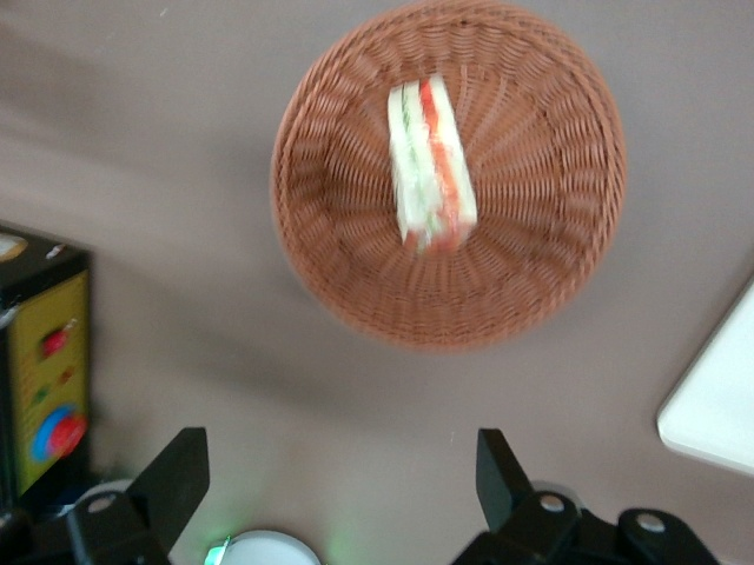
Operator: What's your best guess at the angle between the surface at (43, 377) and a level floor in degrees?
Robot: 86 degrees
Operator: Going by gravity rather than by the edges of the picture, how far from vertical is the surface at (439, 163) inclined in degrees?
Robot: 39 degrees
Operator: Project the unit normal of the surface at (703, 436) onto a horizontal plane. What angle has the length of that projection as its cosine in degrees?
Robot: 89 degrees
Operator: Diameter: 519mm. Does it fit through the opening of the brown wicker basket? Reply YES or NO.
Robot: NO
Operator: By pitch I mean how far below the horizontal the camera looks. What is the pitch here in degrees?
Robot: 68 degrees
